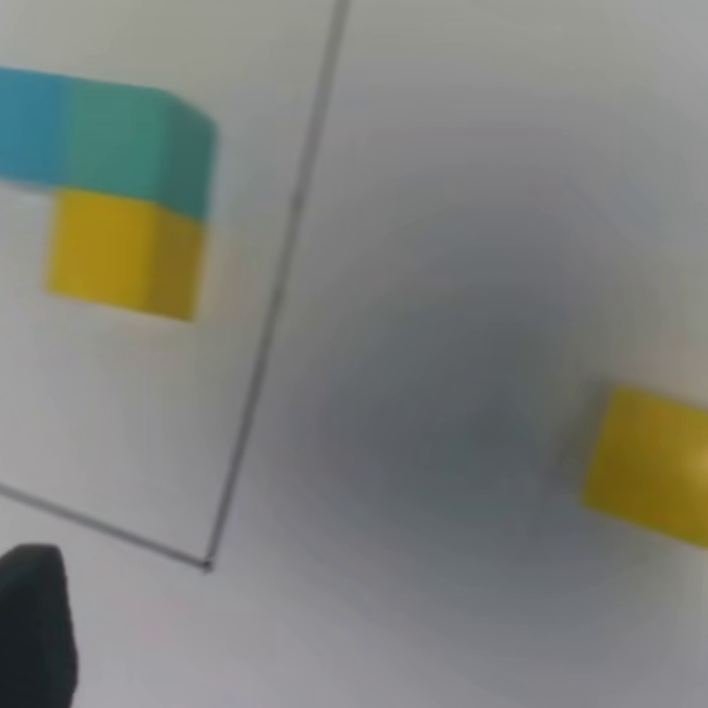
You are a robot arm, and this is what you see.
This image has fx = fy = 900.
tool tip to the matte yellow cube at pixel (668, 454), distance please
=> About 170 mm from the matte yellow cube at pixel (668, 454).
In gripper terms, how much left/right and up/down until the tool tip points at the teal cube at pixel (139, 145)?
=> Move the gripper 83 mm left and 20 mm up.
my fingertips and the blue cube at pixel (17, 138): how far apart?
=> About 250 mm.
How far must you still advance to be level with the teal cube at pixel (139, 145)?
=> That'd be 208 mm.
